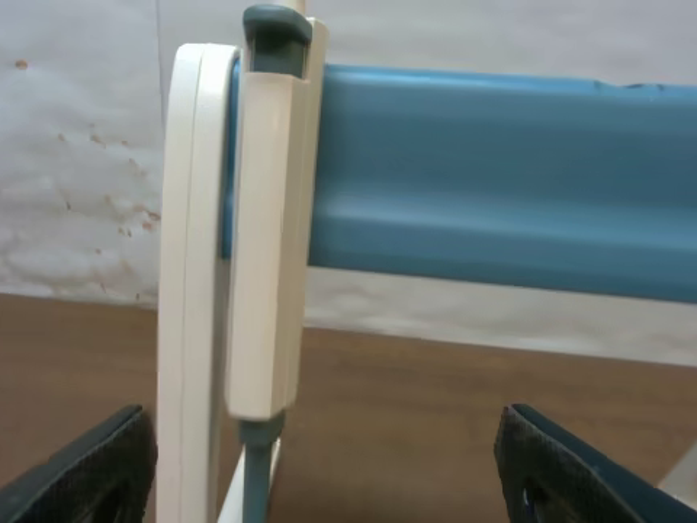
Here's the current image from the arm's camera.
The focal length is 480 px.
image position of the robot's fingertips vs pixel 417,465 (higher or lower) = Higher
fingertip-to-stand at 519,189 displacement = Right 2.5 in, then up 0.8 in, then forward 3.2 in
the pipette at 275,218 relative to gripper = Left 0.7 in, then up 0.7 in, then forward 2.4 in
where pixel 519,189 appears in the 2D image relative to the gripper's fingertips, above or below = Above
